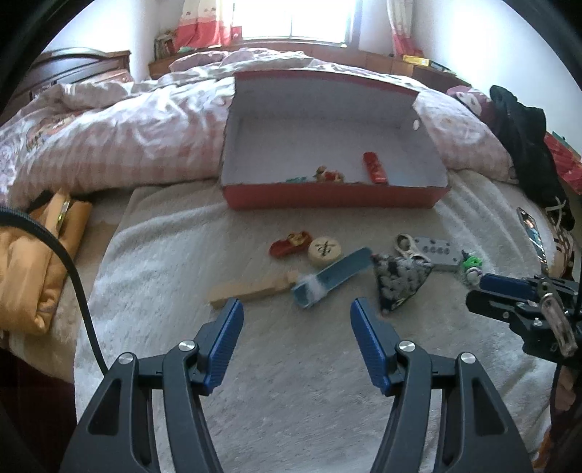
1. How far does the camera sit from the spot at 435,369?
~63 millimeters.
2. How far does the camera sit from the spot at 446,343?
~146 millimeters.
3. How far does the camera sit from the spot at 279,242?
~210 millimeters.
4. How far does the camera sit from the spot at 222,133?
~285 millimeters.
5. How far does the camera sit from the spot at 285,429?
~109 millimeters.
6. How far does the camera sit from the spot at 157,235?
~222 millimeters.
